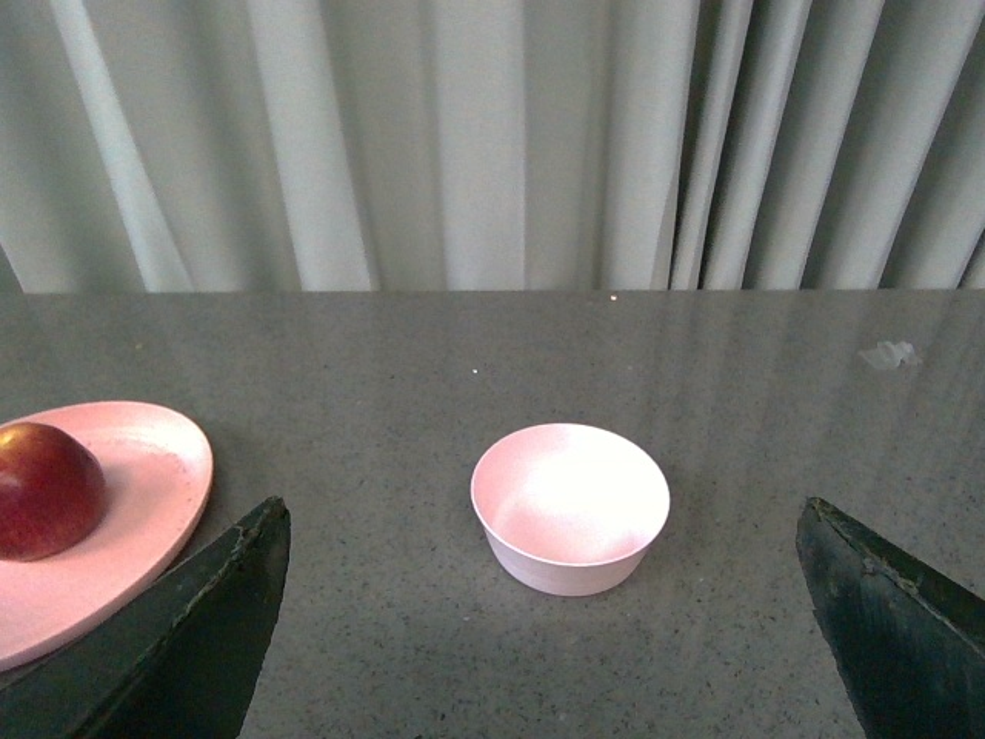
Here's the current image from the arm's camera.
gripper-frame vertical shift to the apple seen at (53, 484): Down: 17.4 cm.
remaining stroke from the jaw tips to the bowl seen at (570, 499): 25.6 cm.
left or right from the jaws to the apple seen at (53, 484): Left.
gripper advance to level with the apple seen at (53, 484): 21.3 cm.
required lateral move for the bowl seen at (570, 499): Right.
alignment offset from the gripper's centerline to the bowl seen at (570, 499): Right: 4.6 cm, then down: 22.2 cm.
